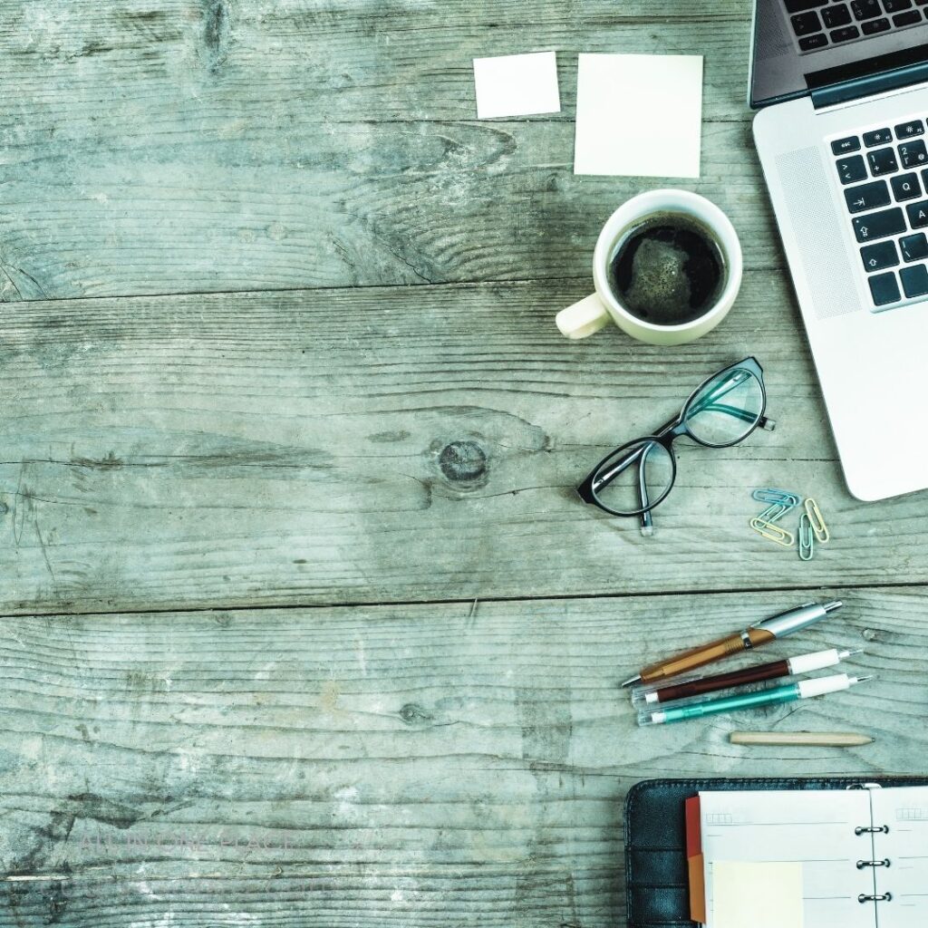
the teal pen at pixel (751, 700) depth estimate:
81 centimeters.
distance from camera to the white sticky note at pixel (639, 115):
84 centimeters.
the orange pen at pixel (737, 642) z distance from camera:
81 centimeters.
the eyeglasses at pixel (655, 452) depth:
83 centimeters.
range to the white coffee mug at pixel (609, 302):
78 centimeters.
